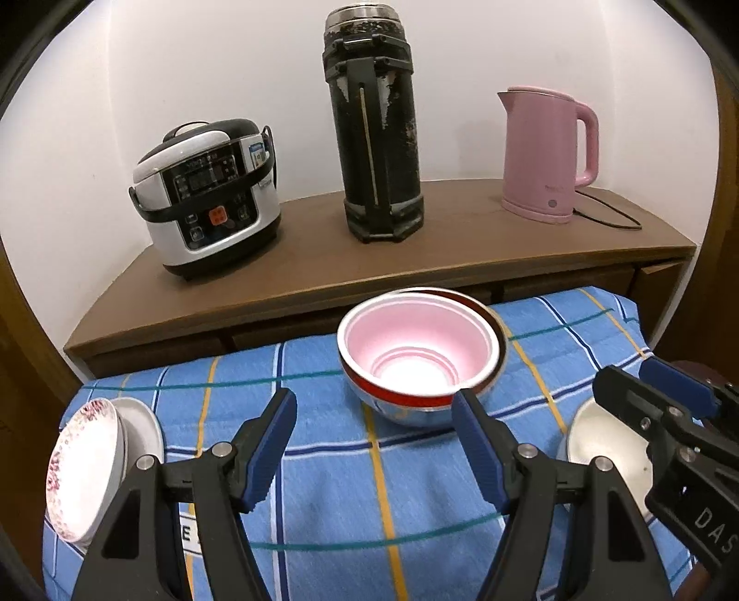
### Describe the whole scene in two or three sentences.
Several bowls sit on a blue checked cloth, with a pink one nested in the stack in the middle. Behind them, a brown surface against a white wall holds a cooker-like appliance, a worn black flask and a pink kettle. Black gripper fingers with blue pads reach in from the bottom and right.

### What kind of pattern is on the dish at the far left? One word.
Floral

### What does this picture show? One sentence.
A wrist or gripper camera view of bowls on a blue checked cloth, with a cooker-like appliance, a black flask and a pink kettle on a brown surface behind.

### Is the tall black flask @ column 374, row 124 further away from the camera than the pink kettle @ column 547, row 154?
no

